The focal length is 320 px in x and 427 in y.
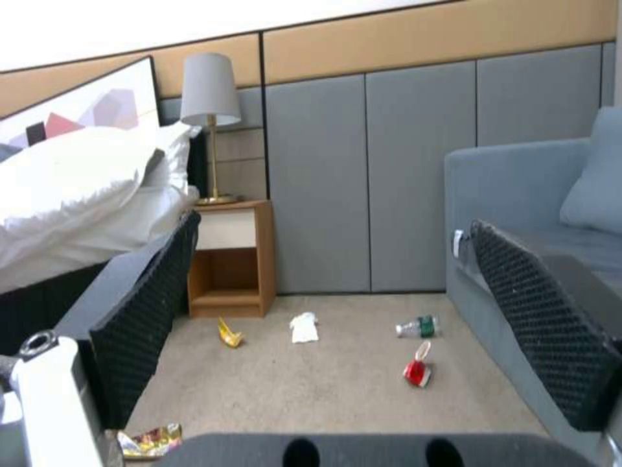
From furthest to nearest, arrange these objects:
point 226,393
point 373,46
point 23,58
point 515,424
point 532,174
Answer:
1. point 23,58
2. point 373,46
3. point 532,174
4. point 226,393
5. point 515,424

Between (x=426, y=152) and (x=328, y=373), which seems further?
(x=426, y=152)

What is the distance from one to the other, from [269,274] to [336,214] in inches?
17.57

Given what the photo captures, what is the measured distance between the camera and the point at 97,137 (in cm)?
141.6

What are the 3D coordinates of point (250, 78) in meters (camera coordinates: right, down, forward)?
(-0.353, -0.659, 1.780)

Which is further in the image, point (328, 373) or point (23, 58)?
point (23, 58)

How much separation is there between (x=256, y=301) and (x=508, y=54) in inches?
62.32

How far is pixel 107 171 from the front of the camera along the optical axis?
1193 mm

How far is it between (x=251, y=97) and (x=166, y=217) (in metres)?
0.70

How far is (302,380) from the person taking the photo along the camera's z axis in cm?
104.8

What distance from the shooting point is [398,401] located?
921 millimetres

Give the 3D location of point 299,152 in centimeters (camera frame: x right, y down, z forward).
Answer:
(-7.8, -34.0, 177.1)

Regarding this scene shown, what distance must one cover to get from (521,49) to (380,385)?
147.4cm

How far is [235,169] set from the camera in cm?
181.6

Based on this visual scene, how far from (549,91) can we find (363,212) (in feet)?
3.40

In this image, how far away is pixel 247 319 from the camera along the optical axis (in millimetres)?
1570

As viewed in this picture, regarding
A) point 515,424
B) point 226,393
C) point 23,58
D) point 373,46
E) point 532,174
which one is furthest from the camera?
point 23,58

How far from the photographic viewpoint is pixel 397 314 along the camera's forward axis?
1.52m

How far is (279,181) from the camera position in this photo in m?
1.80

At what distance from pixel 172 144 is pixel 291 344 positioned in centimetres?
102.3

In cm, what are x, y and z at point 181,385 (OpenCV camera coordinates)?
(-44.0, 38.0, 105.1)

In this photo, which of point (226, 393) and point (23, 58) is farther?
point (23, 58)

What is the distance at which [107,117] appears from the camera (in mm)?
1841
